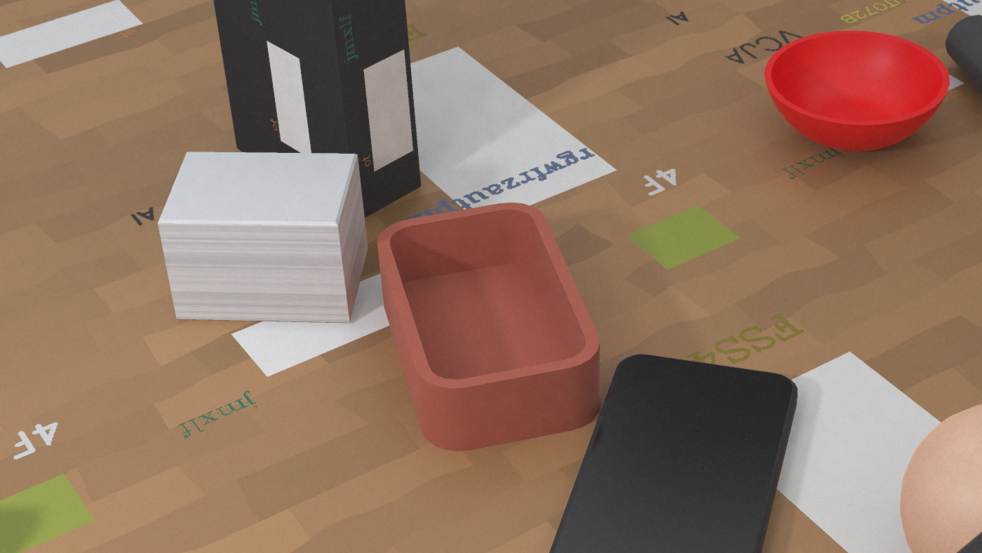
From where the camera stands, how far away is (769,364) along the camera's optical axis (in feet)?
2.280

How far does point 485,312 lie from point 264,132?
0.490ft

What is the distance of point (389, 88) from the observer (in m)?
0.761

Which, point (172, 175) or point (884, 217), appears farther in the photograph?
point (172, 175)

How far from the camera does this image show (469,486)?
0.650 metres

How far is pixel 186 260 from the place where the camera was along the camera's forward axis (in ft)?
2.346

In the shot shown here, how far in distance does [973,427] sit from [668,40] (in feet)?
1.208

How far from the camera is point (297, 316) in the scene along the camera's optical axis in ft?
2.385

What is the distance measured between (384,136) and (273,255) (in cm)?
8.9

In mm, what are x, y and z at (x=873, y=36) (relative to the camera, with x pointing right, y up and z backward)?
(174, 109, -833)

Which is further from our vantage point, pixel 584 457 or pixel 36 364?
pixel 36 364

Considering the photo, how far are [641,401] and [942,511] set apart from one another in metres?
0.139

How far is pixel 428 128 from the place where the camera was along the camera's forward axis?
84.0 cm

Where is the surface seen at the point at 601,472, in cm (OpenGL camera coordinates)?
(3.9, -6.9, -64.0)

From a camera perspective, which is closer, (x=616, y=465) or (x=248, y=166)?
(x=616, y=465)

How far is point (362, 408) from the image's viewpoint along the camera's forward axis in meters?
0.686

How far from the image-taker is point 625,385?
67.7 centimetres
